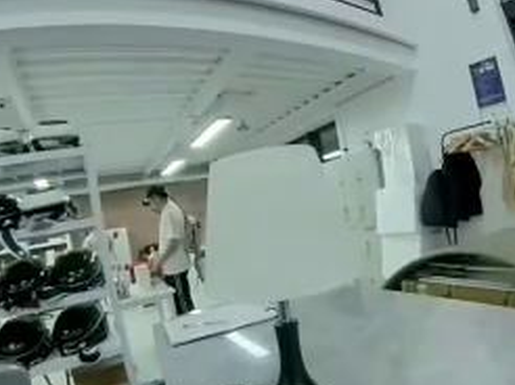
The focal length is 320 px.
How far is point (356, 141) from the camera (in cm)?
397.9
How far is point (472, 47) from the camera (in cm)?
245.9
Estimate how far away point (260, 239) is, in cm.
35.6
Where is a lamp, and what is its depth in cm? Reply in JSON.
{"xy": [279, 243], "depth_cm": 35.0}
